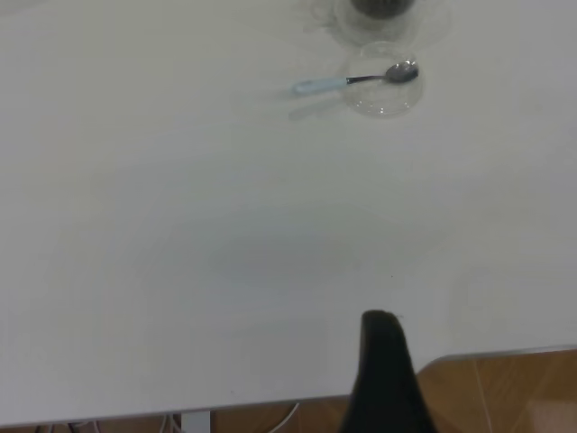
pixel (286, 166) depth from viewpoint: 0.535 meters
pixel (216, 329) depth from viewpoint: 0.468 meters
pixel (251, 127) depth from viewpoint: 0.555 meters
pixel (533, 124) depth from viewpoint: 0.551 meters
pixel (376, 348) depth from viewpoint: 0.107 meters
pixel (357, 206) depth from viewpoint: 0.516 meters
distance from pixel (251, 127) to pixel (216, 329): 0.207 meters
